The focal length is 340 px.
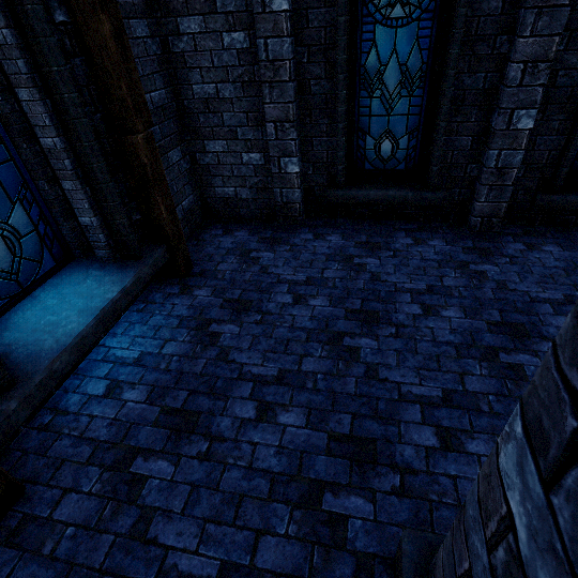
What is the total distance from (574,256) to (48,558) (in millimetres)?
6089

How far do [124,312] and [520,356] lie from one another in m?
4.33

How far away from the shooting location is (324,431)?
2.86 metres

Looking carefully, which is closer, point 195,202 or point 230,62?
point 230,62

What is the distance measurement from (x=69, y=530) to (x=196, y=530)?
0.89m

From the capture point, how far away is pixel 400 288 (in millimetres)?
4157

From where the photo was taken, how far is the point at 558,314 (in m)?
3.61

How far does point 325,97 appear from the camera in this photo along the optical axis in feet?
15.0

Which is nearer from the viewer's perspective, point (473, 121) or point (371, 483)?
point (371, 483)

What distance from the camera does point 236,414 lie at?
10.0 feet

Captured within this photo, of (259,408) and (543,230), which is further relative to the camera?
(543,230)

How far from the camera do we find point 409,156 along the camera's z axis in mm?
5022

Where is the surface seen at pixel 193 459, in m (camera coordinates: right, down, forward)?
(-0.74, 1.33, 2.79)

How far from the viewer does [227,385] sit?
329 cm

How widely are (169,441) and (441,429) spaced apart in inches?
87.2

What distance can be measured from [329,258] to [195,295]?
186 cm

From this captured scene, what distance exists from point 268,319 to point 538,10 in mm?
4376

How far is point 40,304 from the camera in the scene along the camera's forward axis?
3386 millimetres

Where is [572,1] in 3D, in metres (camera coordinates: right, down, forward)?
(2.91, -2.96, 3.25)

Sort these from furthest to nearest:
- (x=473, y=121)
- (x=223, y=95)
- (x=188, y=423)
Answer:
(x=223, y=95), (x=473, y=121), (x=188, y=423)

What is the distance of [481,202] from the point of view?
15.5 ft

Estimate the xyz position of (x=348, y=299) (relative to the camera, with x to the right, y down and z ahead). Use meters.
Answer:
(0.72, 0.11, 4.09)

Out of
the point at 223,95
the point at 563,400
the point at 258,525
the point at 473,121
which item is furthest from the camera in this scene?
the point at 223,95
